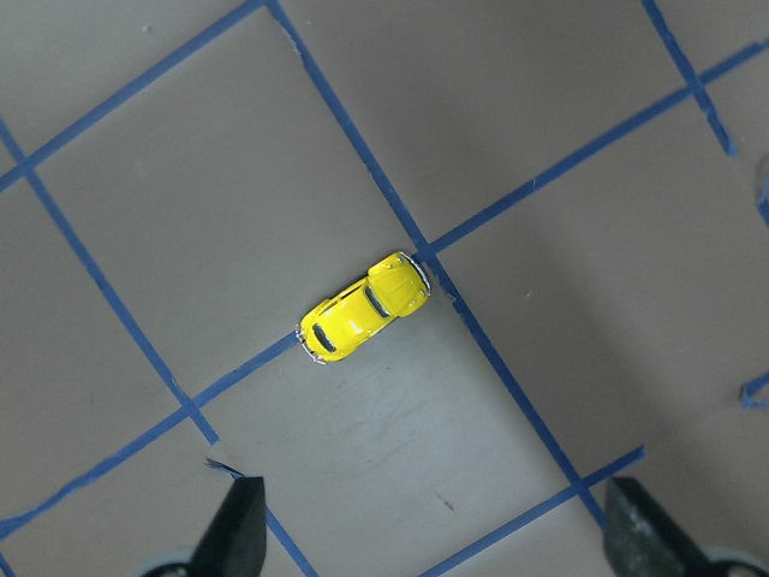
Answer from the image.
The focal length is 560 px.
Q1. Before grasping the yellow beetle car at (393,289), does the gripper need to go left?
A: Yes B: No
A1. A

